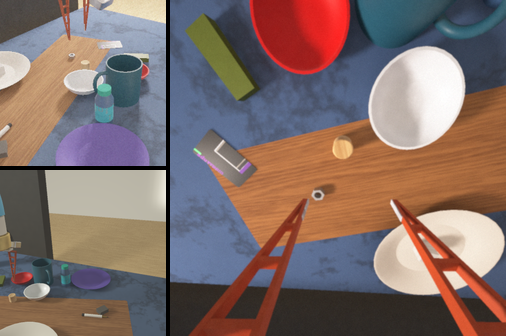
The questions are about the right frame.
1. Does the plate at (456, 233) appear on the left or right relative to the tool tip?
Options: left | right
right
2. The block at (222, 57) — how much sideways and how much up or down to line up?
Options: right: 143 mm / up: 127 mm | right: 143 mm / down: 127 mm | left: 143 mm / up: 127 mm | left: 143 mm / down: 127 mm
left: 143 mm / up: 127 mm
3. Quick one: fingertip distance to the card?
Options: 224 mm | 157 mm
224 mm
